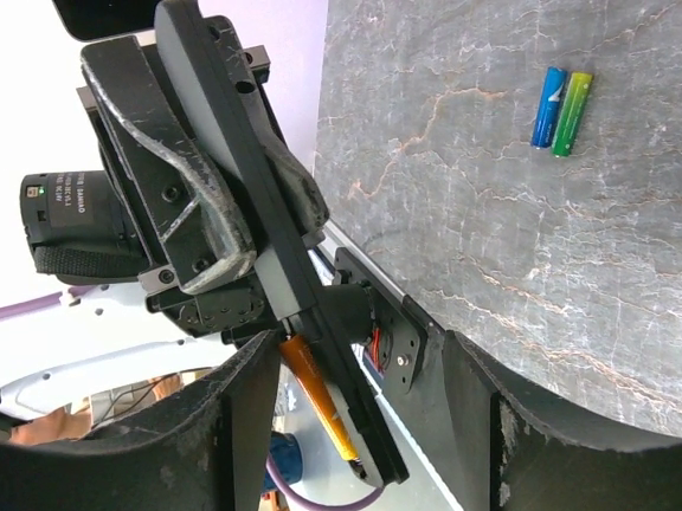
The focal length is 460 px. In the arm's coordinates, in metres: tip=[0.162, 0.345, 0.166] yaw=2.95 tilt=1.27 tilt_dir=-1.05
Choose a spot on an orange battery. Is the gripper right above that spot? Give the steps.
Orange battery: pixel (296, 354)
Going straight down, the gripper lands at: (663, 309)
Gap right in the image: about 0.004 m
Gap up in the image: about -0.001 m
Image right, in the arm's axes = (cos(yaw), sin(yaw)) = (cos(2.95), sin(2.95)) = (-0.982, 0.190)
Image up, in the arm's axes = (-sin(yaw), cos(yaw)) = (-0.190, -0.982)
Move = gap right * image right + gap up * image up = 0.004 * (-0.982, 0.190) + (-0.001) * (-0.190, -0.982) = (-0.004, 0.002) m
New position = tip + move = (0.162, 0.345) + (-0.004, 0.002) = (0.158, 0.347) m
Distance to move = sqrt((-0.004)^2 + 0.002^2) = 0.004 m
Lined up (within 0.02 m)? 0.004 < 0.02, so yes
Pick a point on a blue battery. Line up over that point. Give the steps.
Blue battery: pixel (549, 105)
Going straight down, the gripper lands at: (663, 309)
Gap right in the image: about -0.061 m
Gap up in the image: about 0.109 m
Image right, in the arm's axes = (cos(yaw), sin(yaw)) = (cos(2.95), sin(2.95)) = (-0.982, 0.190)
Image up, in the arm's axes = (-sin(yaw), cos(yaw)) = (-0.190, -0.982)
Move = gap right * image right + gap up * image up = -0.061 * (-0.982, 0.190) + 0.109 * (-0.190, -0.982) = (0.039, -0.119) m
New position = tip + move = (0.162, 0.345) + (0.039, -0.119) = (0.201, 0.226) m
Distance to move = sqrt(0.039^2 + (-0.119)^2) = 0.125 m
Lined up before moving (within 0.02 m)? 0.125 >= 0.02, so no
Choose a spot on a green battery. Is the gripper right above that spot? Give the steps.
Green battery: pixel (578, 89)
Going straight down, the gripper lands at: (663, 309)
Gap right in the image: about -0.041 m
Gap up in the image: about 0.112 m
Image right, in the arm's axes = (cos(yaw), sin(yaw)) = (cos(2.95), sin(2.95)) = (-0.982, 0.190)
Image up, in the arm's axes = (-sin(yaw), cos(yaw)) = (-0.190, -0.982)
Move = gap right * image right + gap up * image up = -0.041 * (-0.982, 0.190) + 0.112 * (-0.190, -0.982) = (0.019, -0.118) m
New position = tip + move = (0.162, 0.345) + (0.019, -0.118) = (0.181, 0.227) m
Distance to move = sqrt(0.019^2 + (-0.118)^2) = 0.120 m
Lined up (within 0.02 m)? 0.120 >= 0.02, so no
